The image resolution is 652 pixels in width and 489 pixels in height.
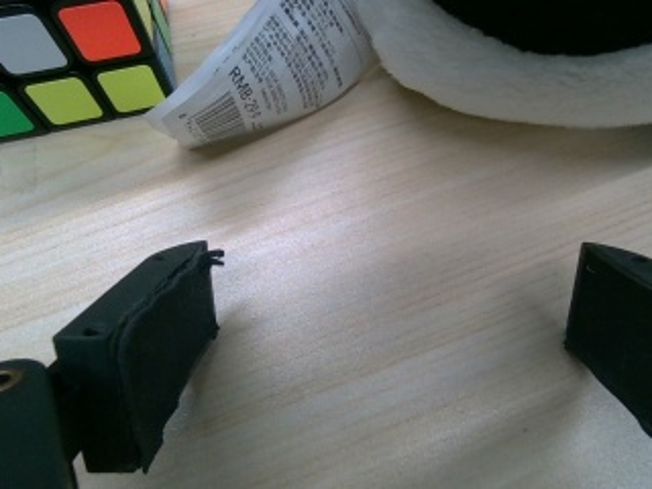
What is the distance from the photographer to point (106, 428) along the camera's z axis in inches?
2.59

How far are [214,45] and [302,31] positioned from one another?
50 mm

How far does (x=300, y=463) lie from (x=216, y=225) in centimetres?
6.3

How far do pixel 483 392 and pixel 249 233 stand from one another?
70 millimetres

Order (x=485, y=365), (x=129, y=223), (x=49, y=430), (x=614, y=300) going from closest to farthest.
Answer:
(x=49, y=430)
(x=614, y=300)
(x=485, y=365)
(x=129, y=223)

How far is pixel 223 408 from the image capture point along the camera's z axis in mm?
99

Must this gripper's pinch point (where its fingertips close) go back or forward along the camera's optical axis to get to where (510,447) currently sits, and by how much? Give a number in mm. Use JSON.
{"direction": "back", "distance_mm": 21}

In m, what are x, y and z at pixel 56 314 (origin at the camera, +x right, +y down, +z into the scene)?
(-0.065, 0.017, 0.111)

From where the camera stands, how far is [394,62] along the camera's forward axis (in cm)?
11.5

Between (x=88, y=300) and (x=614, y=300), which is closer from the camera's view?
(x=614, y=300)

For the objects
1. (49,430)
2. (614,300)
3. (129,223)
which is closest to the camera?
(49,430)

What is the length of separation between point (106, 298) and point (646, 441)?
0.363 feet

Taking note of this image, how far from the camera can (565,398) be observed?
95 mm

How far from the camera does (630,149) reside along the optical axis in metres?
0.12

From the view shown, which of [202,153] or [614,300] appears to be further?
[202,153]

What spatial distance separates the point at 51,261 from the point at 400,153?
0.10m

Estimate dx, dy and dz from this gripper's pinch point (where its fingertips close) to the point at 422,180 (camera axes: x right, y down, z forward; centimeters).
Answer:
(1.1, -2.6, 1.1)

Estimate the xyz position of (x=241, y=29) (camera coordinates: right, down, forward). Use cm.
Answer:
(-2.1, -5.3, 11.0)

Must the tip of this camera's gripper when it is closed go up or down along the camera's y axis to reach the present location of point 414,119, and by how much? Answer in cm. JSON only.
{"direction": "up", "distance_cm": 4.6}

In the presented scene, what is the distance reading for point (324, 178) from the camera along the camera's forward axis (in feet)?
0.41

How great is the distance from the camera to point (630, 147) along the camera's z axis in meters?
0.13

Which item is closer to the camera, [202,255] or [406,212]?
[202,255]

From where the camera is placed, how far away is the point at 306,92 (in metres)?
0.13

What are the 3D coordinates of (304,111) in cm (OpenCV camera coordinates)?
(-0.6, -3.9, 13.1)

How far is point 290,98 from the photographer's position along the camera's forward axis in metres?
0.12

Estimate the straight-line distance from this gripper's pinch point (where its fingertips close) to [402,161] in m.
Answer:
0.04
